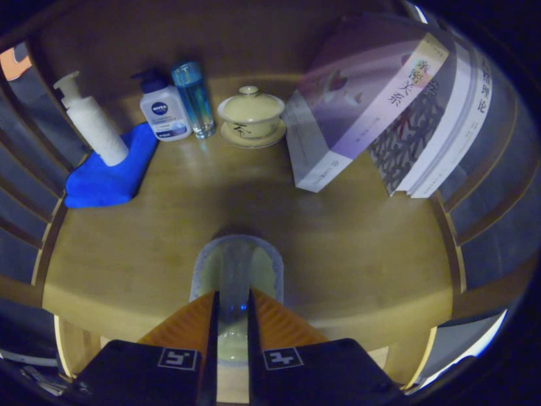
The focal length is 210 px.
Is the light wooden desk near x=355, y=251 farther from the camera than the point at x=299, y=148?
No

The folded blue cloth near x=108, y=176 and the white pump bottle near x=92, y=123: which one is nearer to the camera?
white pump bottle

How far does the camera sit from the point at x=222, y=197? In centimeters, please.
22.7

Please compute the straight-line distance between the folded blue cloth near x=108, y=176 and the saucer near x=255, y=143. In centimeters, please.
20.3

